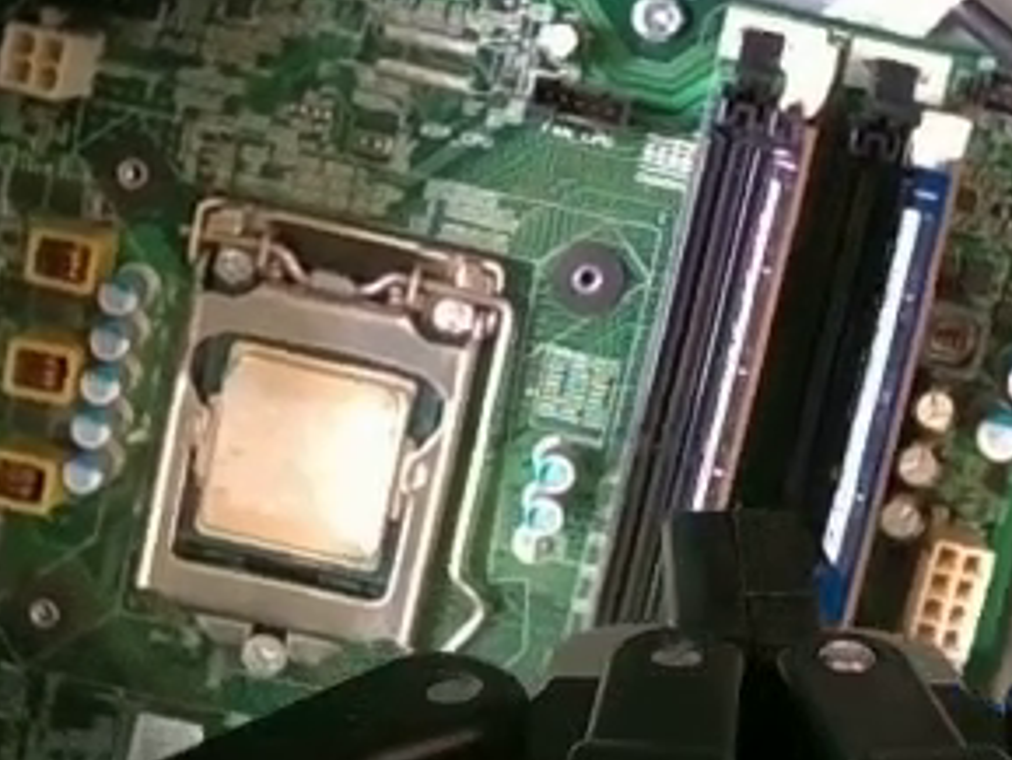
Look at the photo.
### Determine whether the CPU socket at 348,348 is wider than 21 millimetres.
Yes.

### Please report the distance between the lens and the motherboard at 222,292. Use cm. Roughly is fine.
About 22 centimetres.

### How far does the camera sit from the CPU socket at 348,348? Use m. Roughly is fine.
Roughly 0.22 metres.

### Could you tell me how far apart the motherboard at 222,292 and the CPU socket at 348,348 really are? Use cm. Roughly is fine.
Approximately 2 centimetres.

